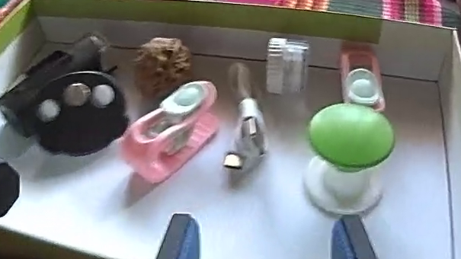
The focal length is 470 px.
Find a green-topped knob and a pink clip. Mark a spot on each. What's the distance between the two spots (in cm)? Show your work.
Green-topped knob: pixel (350, 137), depth ≈ 17.3 cm
Pink clip: pixel (164, 137), depth ≈ 18.7 cm
Offset in the image plane ≈ 7.2 cm
Depth offset = 18.7 - 17.3 = 1.4 cm
Distance = √(offset in the image plane² + depth offset²) = √(7.2² + 1.4²) = 7.3 cm
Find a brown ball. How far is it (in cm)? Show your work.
Position in the image: (164, 62)
Edge pixels: (135, 83), (187, 48)
Apparent size = √((187 - 135)² + (83 - 48)²) = 63 px
Physical size ≈ 3.0 cm
Distance from the camera = focal length · physical size / apparent size = 470 · 3.0 / 63 = 22.4 cm
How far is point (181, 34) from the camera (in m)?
0.251
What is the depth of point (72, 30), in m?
0.264
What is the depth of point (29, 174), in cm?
19.9
